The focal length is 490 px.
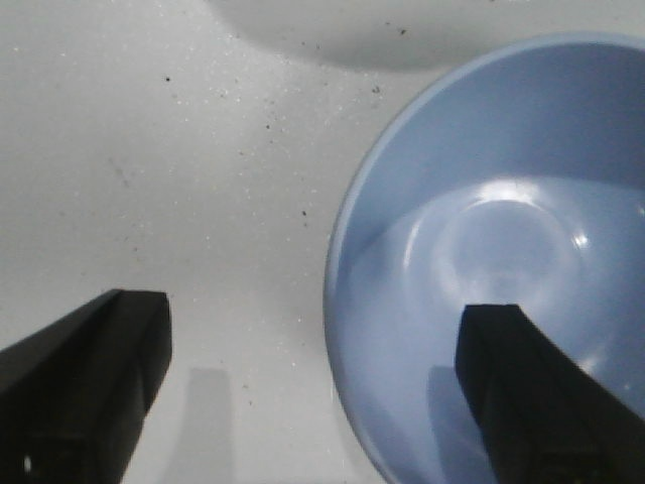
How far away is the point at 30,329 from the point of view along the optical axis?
6.99 inches

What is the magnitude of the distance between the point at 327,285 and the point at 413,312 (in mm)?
61

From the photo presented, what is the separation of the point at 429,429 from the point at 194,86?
13.9cm

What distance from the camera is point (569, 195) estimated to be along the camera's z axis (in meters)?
0.177

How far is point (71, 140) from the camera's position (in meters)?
0.178

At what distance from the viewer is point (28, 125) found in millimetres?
178

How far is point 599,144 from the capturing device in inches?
6.39

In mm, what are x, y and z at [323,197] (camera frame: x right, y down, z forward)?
(0, -8, 183)

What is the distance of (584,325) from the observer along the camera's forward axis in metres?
0.179

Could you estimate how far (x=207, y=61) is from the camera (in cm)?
18.1

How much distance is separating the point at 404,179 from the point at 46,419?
0.388 feet

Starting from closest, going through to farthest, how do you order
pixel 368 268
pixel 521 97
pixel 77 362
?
1. pixel 77 362
2. pixel 521 97
3. pixel 368 268

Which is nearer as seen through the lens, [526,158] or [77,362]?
[77,362]

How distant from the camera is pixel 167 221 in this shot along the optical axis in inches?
7.08

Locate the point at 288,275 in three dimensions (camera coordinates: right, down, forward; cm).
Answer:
(-1.3, 2.1, 18.2)

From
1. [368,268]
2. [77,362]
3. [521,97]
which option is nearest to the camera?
[77,362]

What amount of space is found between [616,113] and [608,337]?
78 mm

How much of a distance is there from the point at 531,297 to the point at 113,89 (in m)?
0.169

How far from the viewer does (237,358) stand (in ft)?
0.593

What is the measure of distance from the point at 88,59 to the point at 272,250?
95 millimetres

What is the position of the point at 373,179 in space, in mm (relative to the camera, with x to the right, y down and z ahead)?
(13, -11, 132)

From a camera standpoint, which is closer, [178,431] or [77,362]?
[77,362]

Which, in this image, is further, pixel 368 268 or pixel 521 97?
pixel 368 268
